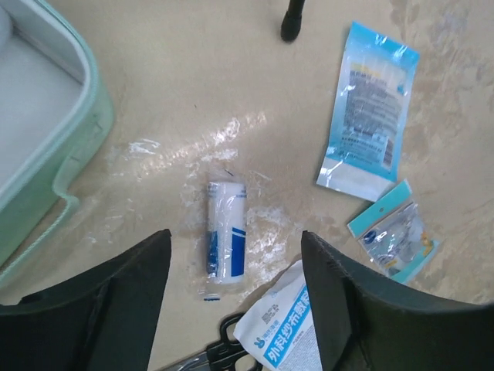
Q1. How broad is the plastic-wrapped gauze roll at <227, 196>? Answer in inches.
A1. 1.2

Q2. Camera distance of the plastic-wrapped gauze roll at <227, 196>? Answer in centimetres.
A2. 24.5

